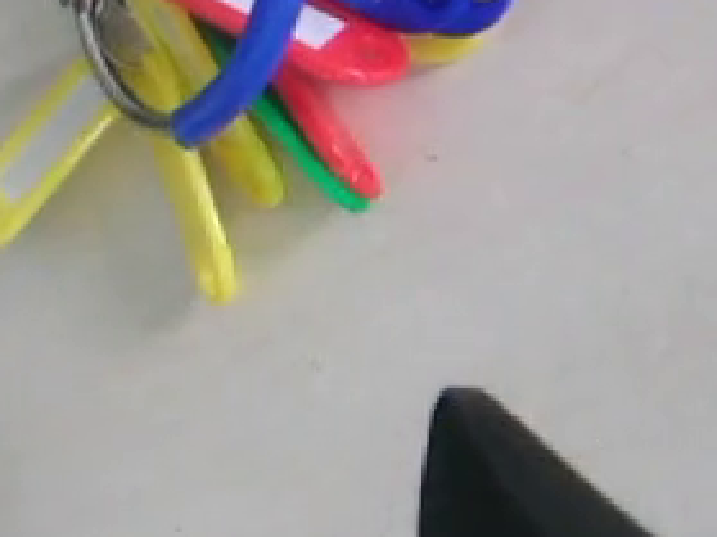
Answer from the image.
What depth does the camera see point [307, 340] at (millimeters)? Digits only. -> 236
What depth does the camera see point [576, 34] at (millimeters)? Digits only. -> 210
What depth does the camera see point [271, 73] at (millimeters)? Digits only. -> 195
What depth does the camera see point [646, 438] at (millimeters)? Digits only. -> 212
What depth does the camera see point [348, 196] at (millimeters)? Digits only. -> 222
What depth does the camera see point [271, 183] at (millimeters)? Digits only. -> 231
